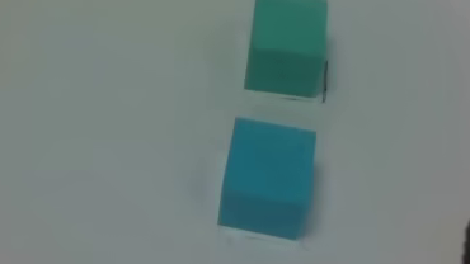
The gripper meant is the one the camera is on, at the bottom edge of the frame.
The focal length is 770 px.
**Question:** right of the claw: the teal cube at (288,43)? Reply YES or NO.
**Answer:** YES

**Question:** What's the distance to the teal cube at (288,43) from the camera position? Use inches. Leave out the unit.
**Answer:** 16.1

